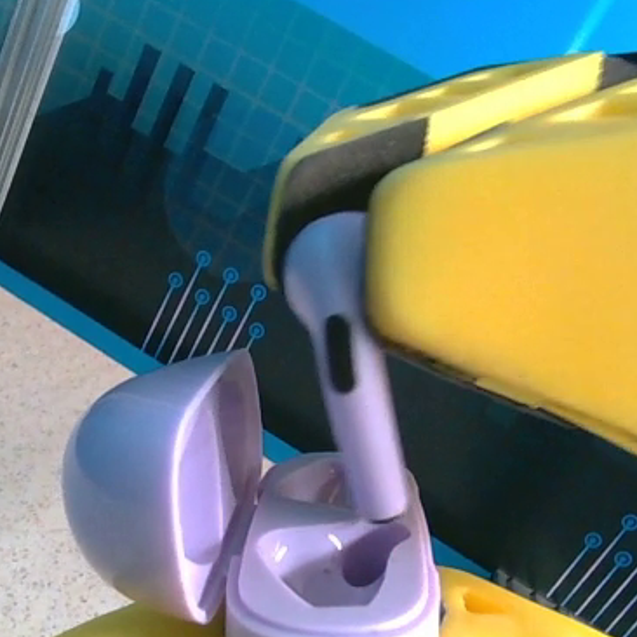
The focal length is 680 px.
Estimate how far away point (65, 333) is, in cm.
72.8
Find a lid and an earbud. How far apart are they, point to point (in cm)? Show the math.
Lid: pixel (162, 458), depth ~ 6.2 cm
Earbud: pixel (326, 258), depth ~ 7.1 cm
Difference in the image plane ~ 2.5 cm
Depth difference = 7.1 - 6.2 = 0.9 cm
Distance = sqrt(difference in the image plane**2 + depth difference**2) = sqrt(2.5**2 + 0.9**2) = 2.7 cm
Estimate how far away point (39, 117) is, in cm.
76.1
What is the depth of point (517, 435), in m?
0.710
